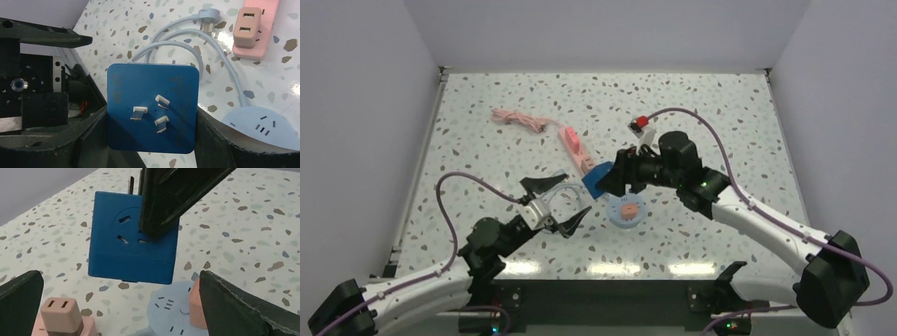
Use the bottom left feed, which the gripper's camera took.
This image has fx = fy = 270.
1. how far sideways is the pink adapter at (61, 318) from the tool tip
Left 3.0 inches.
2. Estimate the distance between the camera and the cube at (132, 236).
7.0 inches.
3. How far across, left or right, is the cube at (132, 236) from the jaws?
Right 0.3 inches.
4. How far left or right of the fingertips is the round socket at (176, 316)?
Right 2.3 inches.
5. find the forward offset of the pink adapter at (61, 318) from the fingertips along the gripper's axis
2.1 inches.
